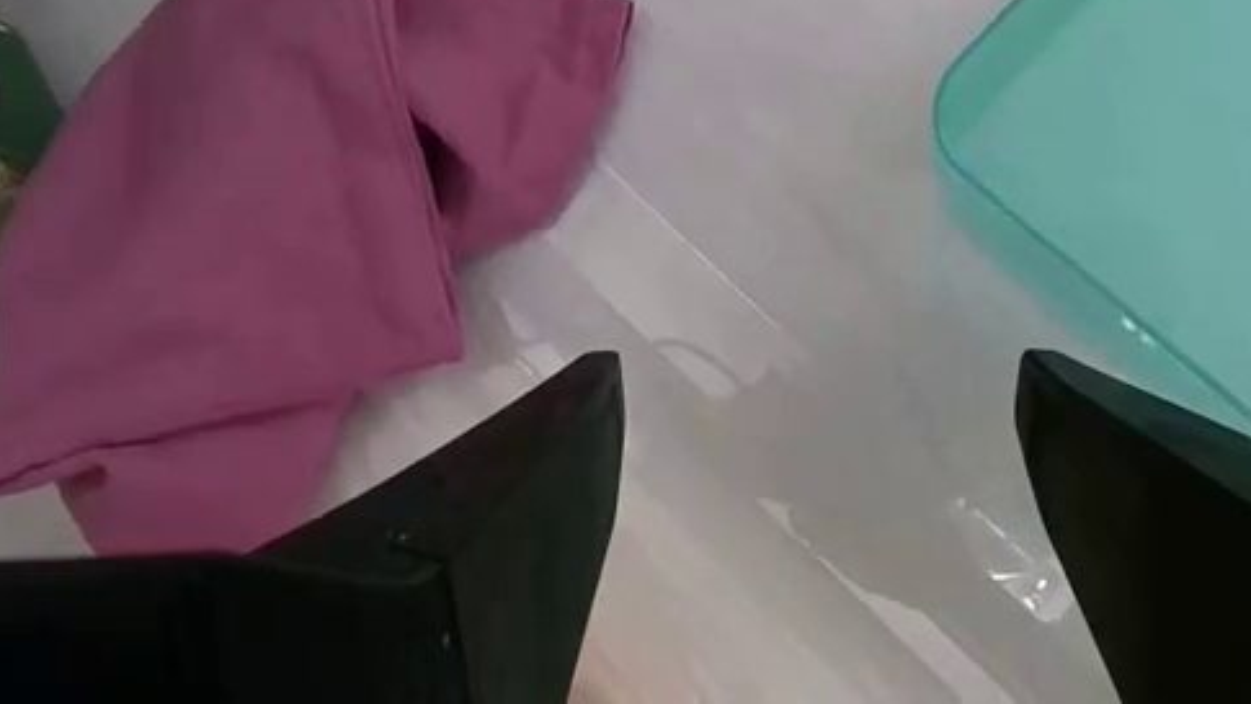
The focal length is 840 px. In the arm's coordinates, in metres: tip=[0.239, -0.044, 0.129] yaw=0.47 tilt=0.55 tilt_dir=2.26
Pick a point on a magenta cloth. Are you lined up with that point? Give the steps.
Magenta cloth: pixel (331, 127)
Where the gripper would land: (848, 391)
Offset right in the image ≈ -0.155 m
Offset up in the image ≈ 0.080 m
Image right, in the arm's axes = (cos(yaw), sin(yaw)) = (cos(0.47), sin(0.47)) = (0.892, 0.453)
Image up, in the arm's axes = (-sin(yaw), cos(yaw)) = (-0.453, 0.892)
Move = offset right × image right + offset up × image up = -0.155 × (0.892, 0.453) + 0.080 × (-0.453, 0.892) = (-0.174, 0.001) m
Goal = tip + move = (0.239, -0.044) + (-0.174, 0.001) = (0.065, -0.043) m
Length of the move = √((-0.174)² + 0.001²) = 0.174 m
Lined up (within 0.02 m)? 0.174 ≥ 0.02, so no
